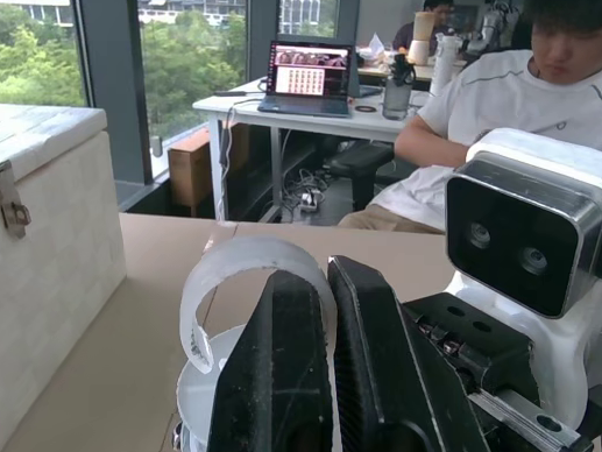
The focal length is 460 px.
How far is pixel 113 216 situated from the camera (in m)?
0.42

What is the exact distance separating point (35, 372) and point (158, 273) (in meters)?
0.17

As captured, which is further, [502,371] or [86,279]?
[86,279]

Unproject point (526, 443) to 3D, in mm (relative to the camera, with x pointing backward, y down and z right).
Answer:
(-117, 56, 58)

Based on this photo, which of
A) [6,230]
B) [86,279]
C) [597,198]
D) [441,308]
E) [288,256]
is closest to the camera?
[288,256]

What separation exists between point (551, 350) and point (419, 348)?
98mm

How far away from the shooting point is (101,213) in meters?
0.40

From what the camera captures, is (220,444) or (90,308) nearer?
(220,444)

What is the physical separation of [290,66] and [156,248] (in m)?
1.36

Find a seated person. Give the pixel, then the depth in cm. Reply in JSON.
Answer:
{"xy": [532, 77], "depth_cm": 108.4}

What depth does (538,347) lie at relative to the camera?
5.69 inches

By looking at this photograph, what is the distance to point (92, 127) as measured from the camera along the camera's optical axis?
374mm

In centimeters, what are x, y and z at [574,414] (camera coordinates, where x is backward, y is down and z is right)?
(-14.4, 5.9, 8.5)

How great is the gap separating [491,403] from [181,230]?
0.47 meters

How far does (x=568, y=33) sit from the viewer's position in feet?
3.06

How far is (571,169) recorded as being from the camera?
0.12m

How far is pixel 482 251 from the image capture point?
142 mm

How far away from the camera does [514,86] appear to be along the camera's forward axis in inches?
43.86
